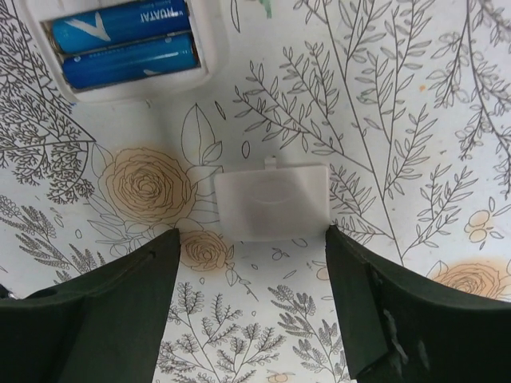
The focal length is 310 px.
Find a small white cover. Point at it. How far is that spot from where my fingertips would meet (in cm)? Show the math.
Where the fingertips would meet: pixel (252, 235), depth ≈ 14.9 cm
Small white cover: pixel (274, 203), depth ≈ 14.3 cm
Ahead = object depth - fingertip depth = 14.3 - 14.9 = -0.6 cm
Right of the fingertips ≈ 1.0 cm
Down from the fingertips ≈ -1.5 cm
Distance = √(ahead² + right² + down²) = √((-0.6)² + 1.0² + (-1.5)²) = 1.9 cm
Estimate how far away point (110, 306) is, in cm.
7.8
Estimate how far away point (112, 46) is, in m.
0.10
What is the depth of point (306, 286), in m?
0.17
